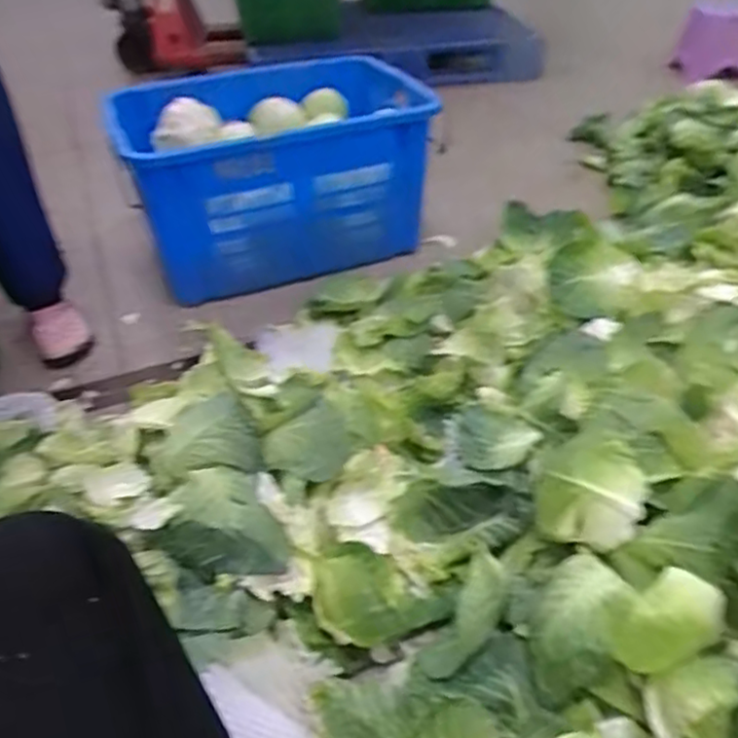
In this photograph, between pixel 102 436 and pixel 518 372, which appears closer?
pixel 102 436

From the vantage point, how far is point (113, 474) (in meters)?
0.918

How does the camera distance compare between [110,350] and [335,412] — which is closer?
[335,412]

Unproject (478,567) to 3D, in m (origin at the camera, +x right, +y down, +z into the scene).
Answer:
(0.135, 0.244, 0.827)

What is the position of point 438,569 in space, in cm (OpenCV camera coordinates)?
(9.3, 26.9, 90.2)

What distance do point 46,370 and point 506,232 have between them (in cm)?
102.6

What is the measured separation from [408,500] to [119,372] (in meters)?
0.743

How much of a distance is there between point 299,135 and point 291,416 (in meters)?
0.679

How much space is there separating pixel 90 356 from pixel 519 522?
3.057 feet

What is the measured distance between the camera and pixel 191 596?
0.766 metres

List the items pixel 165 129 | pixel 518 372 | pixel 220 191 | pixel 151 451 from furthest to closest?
1. pixel 165 129
2. pixel 220 191
3. pixel 518 372
4. pixel 151 451

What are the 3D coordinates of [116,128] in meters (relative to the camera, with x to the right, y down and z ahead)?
(-0.566, -0.539, 1.504)

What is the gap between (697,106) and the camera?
190.7cm

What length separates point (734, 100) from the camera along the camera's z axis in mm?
1844

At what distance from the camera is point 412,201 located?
1531 mm

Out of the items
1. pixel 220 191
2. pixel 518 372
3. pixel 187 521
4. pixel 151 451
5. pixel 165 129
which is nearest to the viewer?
pixel 187 521

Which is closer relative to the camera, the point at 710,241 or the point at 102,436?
the point at 102,436

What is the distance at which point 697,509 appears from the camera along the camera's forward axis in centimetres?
77.5

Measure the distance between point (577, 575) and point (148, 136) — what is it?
1.272 metres

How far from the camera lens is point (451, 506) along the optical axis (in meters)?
0.951

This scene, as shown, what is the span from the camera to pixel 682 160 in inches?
68.42

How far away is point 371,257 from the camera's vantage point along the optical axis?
159.1 centimetres

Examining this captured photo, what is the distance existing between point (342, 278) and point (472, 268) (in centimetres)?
31.8
